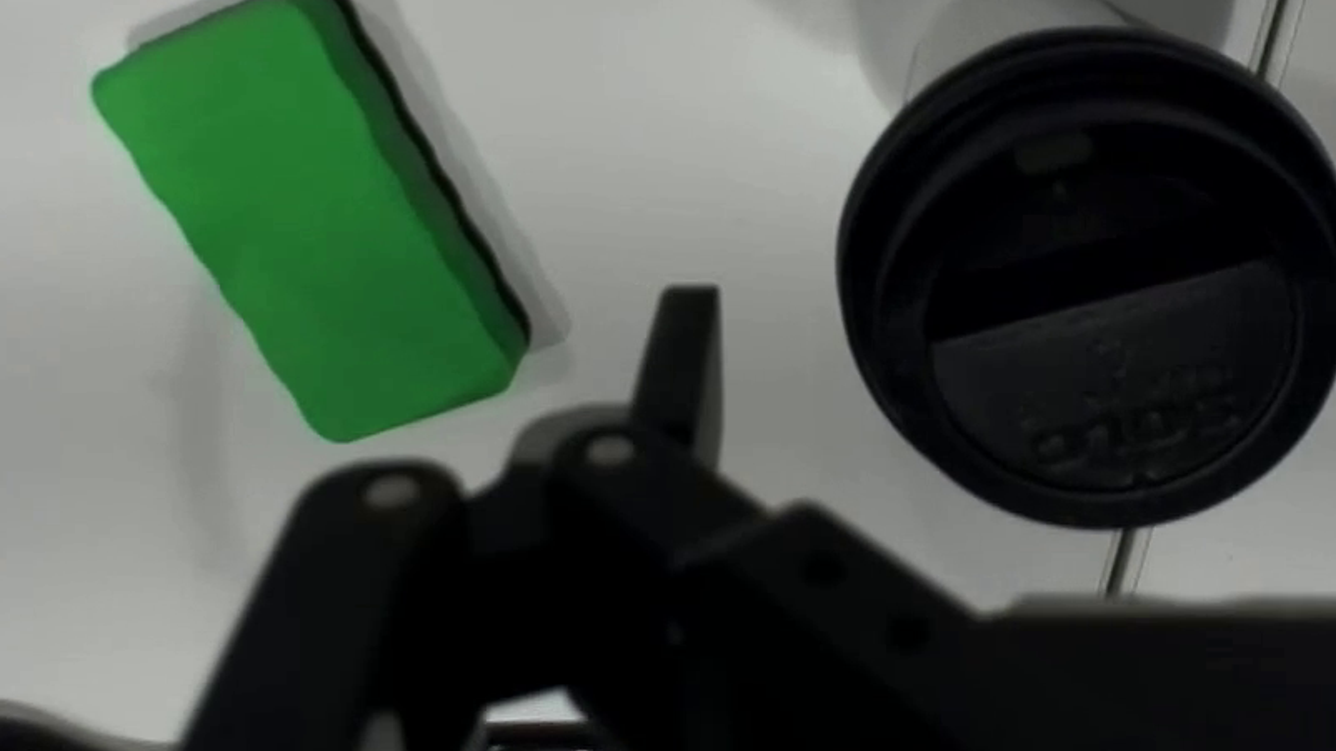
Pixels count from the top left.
Query: From where the camera stands, is the white table at x=672, y=142 or the black lid at x=1096, y=377 closer?
Result: black lid
Query: In the real world, how long is the green block at x=314, y=215 (inches)?
Result: 4.1
Query: To pick up the green block at x=314, y=215, how wide is it across (inches)?
Result: 2.2
Query: Estimate the true distance between the black lid at x=1096, y=377 and the white table at x=672, y=142. (Unit: inches)
Result: 5.3
